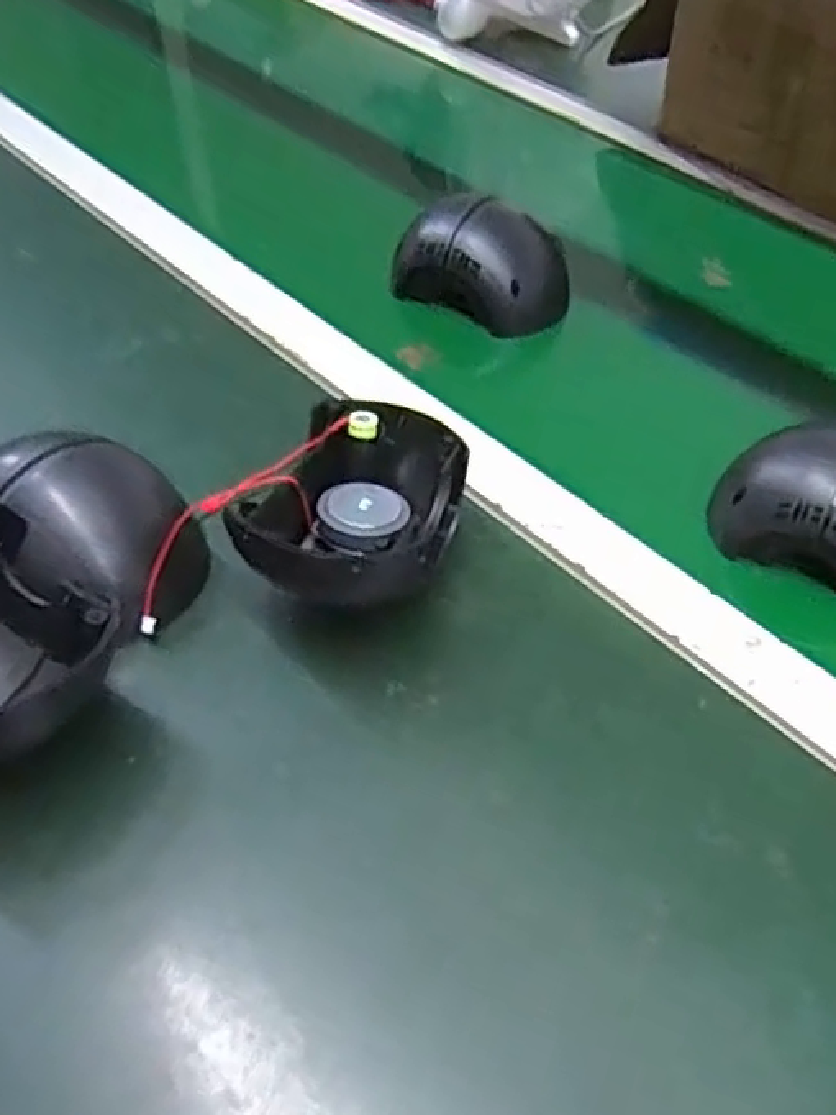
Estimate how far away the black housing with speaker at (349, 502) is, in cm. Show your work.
Edges: (221, 513), (459, 513)
Actual span ~ 11.9 cm
Apparent span = 459 - 221 = 238 px
Focal length ~ 960 px
Depth = focal length * actual span / apparent span = 960 * 11.9 / 238 = 48.0 cm
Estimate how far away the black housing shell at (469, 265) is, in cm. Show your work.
Edges: (400, 236), (569, 304)
Actual span ~ 12.8 cm
Apparent span = sqrt((569 - 400)**2 + (304 - 236)**2) = 182 px
Depth = focal length * actual span / apparent span = 960 * 12.8 / 182 = 67.5 cm
